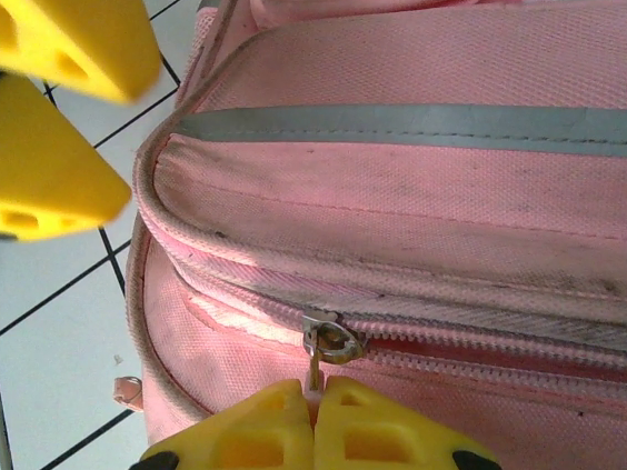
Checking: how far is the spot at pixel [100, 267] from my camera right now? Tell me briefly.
Close to 11.1 in.

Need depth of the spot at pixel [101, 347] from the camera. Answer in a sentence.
I'd say 10.1 in.

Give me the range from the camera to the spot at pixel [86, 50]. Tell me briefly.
3.1 in from the camera.

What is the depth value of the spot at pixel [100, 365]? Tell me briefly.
9.9 in from the camera.

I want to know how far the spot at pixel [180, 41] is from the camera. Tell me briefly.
About 14.2 in from the camera.

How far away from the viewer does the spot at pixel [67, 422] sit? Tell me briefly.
Depth: 9.5 in.

